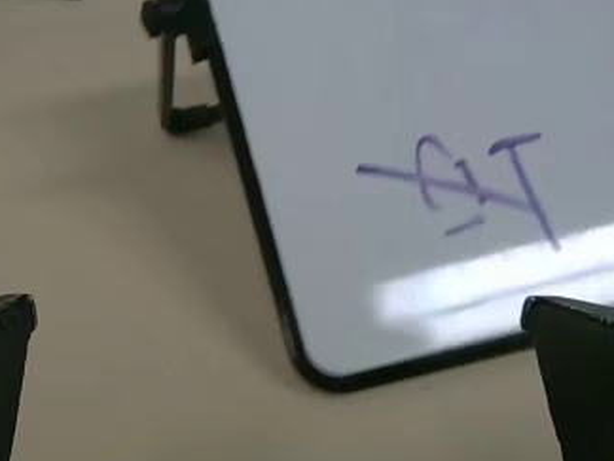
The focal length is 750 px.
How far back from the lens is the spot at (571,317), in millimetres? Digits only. 99
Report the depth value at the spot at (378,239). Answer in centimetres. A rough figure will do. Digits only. 23
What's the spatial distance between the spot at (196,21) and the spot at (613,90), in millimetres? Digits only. 140
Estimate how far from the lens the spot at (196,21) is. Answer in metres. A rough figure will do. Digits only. 0.25
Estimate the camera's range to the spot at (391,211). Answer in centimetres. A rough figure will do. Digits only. 23
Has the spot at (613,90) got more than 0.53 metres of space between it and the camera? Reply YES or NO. NO
